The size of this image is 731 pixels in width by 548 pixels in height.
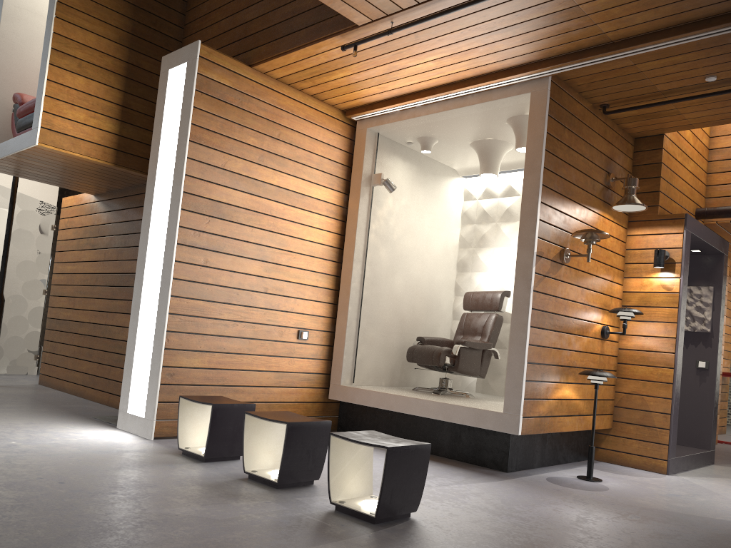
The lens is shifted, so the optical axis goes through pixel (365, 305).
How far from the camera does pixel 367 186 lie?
19.9 ft

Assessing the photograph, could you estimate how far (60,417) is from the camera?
5315 mm

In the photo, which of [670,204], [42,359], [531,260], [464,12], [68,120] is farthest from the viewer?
[42,359]

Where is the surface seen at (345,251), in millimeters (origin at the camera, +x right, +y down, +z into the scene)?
(-195, -517, 6045)

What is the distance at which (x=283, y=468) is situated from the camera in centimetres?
358

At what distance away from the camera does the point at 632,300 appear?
5.86m

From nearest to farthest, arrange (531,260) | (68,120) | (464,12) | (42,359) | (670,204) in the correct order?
(464,12)
(531,260)
(68,120)
(670,204)
(42,359)

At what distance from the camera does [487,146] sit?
6.06 metres

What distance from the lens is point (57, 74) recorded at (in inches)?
207

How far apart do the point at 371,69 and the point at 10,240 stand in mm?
4625

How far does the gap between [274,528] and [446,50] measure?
3.51 metres

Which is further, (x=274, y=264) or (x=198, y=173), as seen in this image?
(x=274, y=264)

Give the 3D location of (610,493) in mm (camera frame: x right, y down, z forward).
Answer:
(1727, 1324, 4454)

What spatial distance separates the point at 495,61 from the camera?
15.5 ft

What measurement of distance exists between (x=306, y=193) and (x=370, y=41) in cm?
166

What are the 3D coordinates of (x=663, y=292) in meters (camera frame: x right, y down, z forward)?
(2.68, -0.12, 5.69)

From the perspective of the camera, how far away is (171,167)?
196 inches

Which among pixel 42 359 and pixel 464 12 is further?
pixel 42 359

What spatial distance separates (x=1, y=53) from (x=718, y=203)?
7.52m

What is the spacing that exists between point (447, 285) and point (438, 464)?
8.62ft

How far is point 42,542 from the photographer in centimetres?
241

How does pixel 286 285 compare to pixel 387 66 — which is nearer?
pixel 387 66

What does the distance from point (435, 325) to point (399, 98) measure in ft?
8.18
